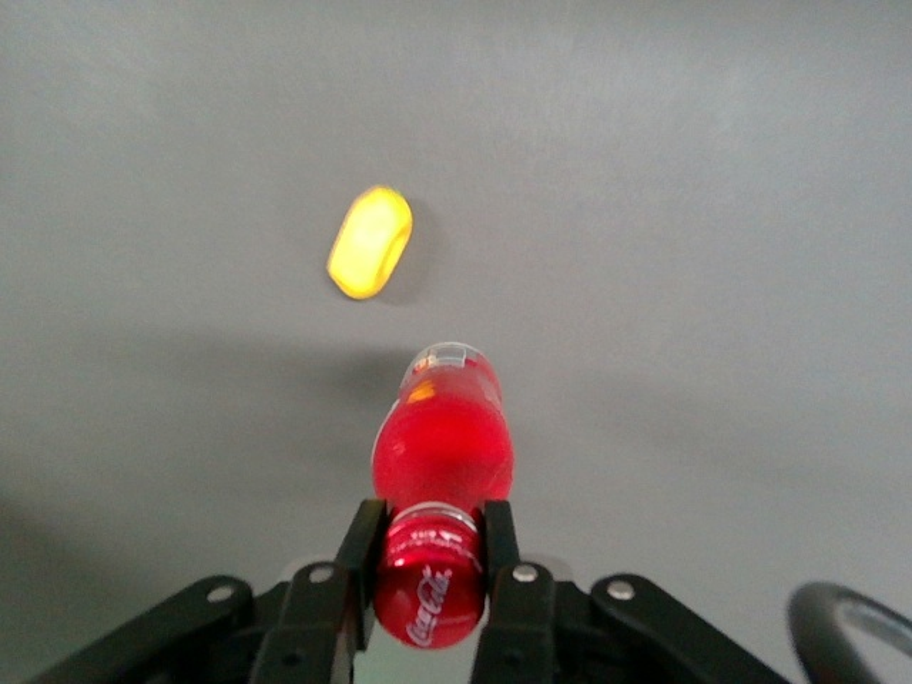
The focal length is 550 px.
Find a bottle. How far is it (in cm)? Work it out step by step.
Pixel: (442, 448)
Opposite edges: (378, 495), (508, 495)
Size in pixels = 508 - 378 = 130 px
Physical size ≈ 4.0 cm
Distance = focal length * physical size / size in pixels = 550 * 4.0 / 130 = 16.9 cm
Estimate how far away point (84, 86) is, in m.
0.40
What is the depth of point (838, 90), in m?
0.40
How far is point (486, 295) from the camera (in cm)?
43.4
